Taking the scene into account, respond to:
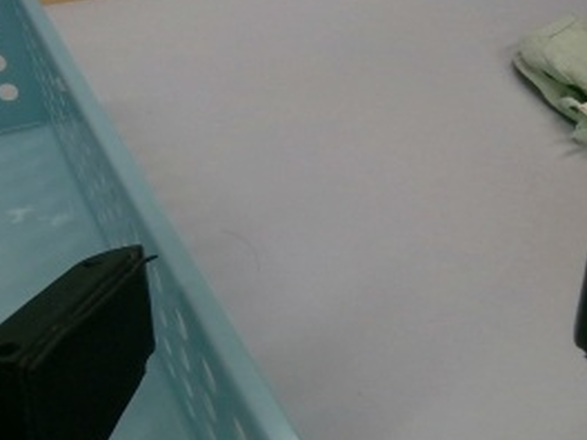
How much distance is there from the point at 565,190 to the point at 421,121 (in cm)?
9.0

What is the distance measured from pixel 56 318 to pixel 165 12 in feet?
1.150

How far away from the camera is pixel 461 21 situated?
0.389 metres

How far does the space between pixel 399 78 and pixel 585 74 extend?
12.0 cm

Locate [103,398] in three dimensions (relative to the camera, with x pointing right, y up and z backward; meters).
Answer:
(-0.029, -0.028, -0.075)

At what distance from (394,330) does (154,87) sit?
20.6 centimetres

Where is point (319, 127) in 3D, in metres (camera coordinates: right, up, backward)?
(0.015, 0.053, -0.281)

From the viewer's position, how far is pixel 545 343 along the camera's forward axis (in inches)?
7.53

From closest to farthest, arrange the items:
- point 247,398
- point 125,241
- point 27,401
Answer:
point 27,401 < point 247,398 < point 125,241

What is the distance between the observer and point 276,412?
0.086 m

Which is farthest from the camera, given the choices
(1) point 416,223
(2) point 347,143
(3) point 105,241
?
(2) point 347,143

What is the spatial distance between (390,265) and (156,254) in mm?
125

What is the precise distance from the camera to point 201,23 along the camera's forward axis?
35.9cm

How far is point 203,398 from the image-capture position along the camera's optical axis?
11.9 cm

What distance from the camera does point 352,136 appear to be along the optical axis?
277 mm

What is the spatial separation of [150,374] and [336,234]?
101 millimetres

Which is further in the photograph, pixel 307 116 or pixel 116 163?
pixel 307 116

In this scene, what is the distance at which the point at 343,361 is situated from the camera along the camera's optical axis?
0.182m

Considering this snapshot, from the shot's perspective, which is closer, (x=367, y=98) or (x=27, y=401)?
(x=27, y=401)

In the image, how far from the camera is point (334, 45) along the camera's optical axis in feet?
1.141

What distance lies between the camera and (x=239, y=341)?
0.313ft

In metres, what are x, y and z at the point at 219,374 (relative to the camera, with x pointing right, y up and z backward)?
(-0.015, -0.031, -0.097)

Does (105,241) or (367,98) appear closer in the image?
(105,241)
